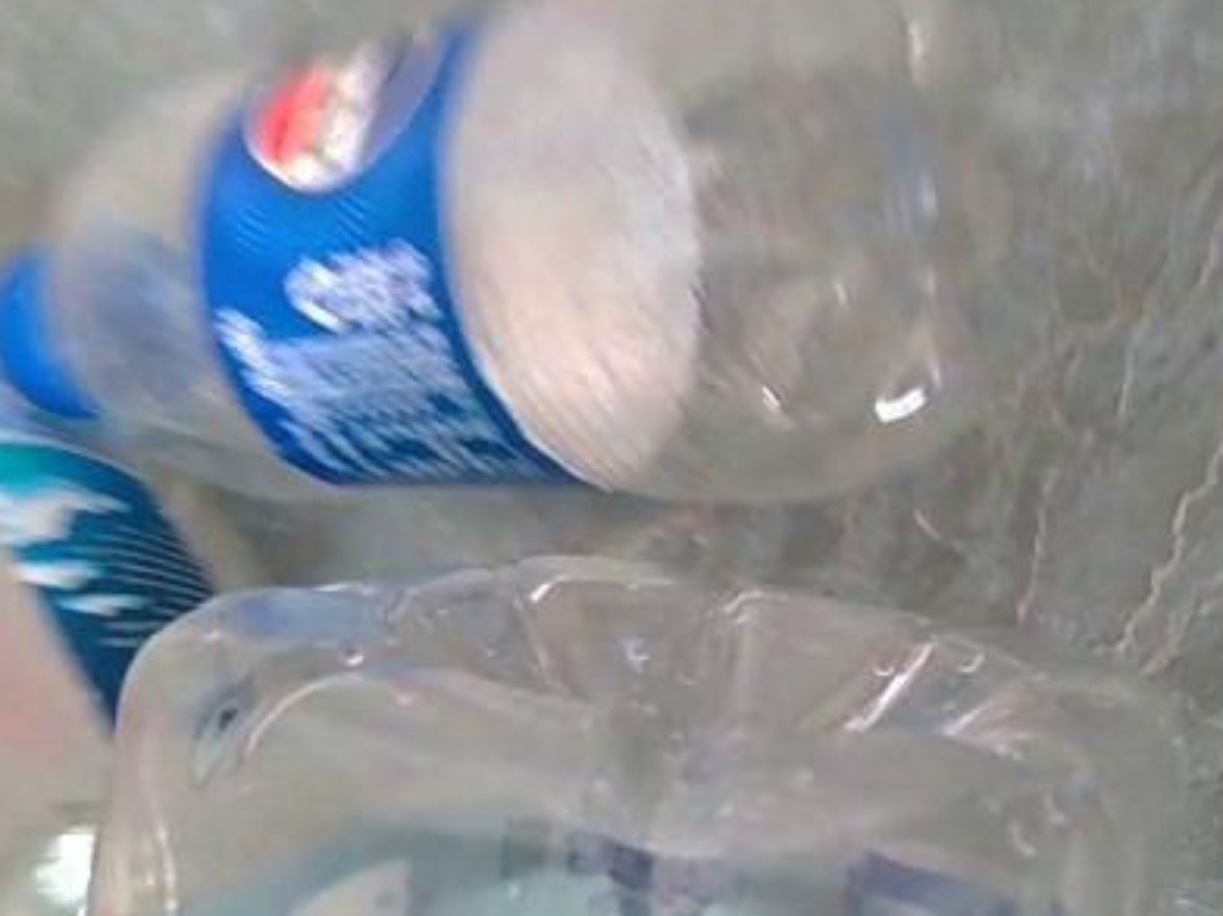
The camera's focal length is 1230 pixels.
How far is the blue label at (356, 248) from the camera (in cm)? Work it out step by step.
Physical size ≈ 5.2 cm
Opposite edges: (316, 65), (408, 483)
Apparent size = √((408 − 316)² + (483 − 65)²) = 428 px
Depth = focal length × physical size ÷ apparent size = 1230 × 5.2 ÷ 428 = 14.9 cm
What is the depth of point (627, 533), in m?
0.185
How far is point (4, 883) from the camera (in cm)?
17.7
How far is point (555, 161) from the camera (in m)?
0.124
